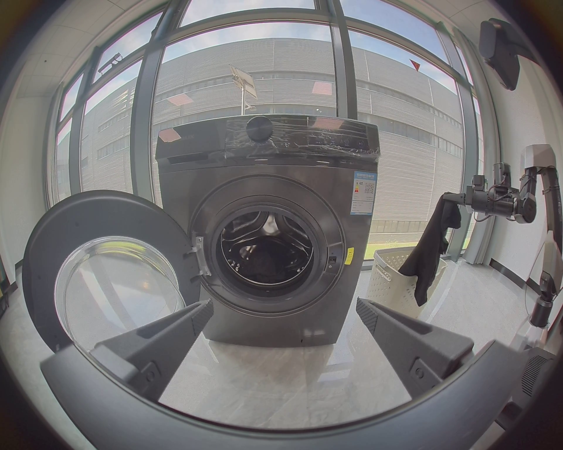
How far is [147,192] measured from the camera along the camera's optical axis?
3.111 ft

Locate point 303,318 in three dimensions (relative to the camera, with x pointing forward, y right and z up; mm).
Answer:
(485, 81, -331)

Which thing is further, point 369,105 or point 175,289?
point 369,105

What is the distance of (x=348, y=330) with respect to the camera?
2.061 feet

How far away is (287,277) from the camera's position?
56.4 cm

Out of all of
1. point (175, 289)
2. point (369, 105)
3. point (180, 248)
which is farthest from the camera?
point (369, 105)

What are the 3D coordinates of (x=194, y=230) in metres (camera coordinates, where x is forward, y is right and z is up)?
(0.397, -0.243, -0.015)

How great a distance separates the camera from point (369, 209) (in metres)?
0.37

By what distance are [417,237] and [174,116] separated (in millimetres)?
2249

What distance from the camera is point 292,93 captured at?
0.80 meters

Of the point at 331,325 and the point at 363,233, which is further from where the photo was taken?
the point at 331,325

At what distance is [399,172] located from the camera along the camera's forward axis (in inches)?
36.41

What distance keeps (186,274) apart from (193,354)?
47.5cm

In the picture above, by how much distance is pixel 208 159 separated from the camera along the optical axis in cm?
32.9

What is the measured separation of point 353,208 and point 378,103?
102.9cm

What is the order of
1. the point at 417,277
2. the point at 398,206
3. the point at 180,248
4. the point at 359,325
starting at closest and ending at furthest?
the point at 180,248
the point at 417,277
the point at 359,325
the point at 398,206

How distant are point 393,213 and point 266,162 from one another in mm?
1140

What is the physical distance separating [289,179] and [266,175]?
0.179 ft

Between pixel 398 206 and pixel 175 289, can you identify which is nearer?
pixel 175 289

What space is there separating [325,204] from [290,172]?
0.378 ft

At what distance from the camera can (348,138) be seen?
311 millimetres

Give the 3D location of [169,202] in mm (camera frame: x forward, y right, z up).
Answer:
(367, -312, 63)

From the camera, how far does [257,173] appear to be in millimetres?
344
